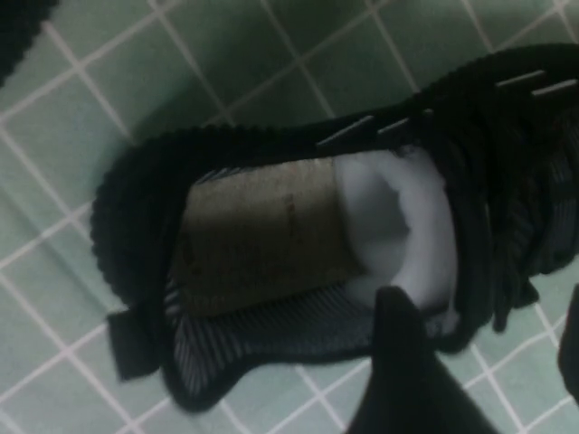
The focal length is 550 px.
the point at <314, 14> depth value: 246 mm
farther from viewpoint the point at <84, 91> vs the point at <517, 315>: the point at <517, 315>
nearer of the point at <544, 380> and the point at <150, 89>: the point at <150, 89>
the point at <203, 33> camera depth: 237 mm
the point at <467, 24> camera distance: 261 mm
